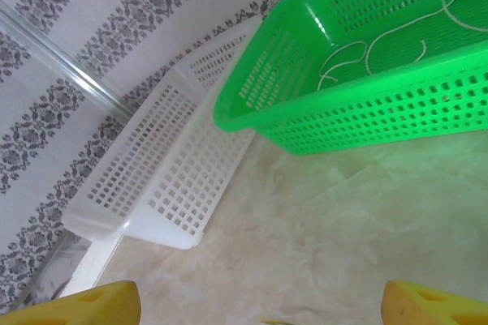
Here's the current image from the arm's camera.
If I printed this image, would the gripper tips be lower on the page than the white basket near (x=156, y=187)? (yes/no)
Yes.

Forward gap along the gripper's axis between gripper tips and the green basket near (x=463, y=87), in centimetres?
12.7 centimetres.

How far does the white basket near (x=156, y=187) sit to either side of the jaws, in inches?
Left: 4.1 inches.

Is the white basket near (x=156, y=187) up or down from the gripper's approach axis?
Down.

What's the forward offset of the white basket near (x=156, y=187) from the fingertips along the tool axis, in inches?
8.5 inches.

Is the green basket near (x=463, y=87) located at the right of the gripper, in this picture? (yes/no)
Yes.

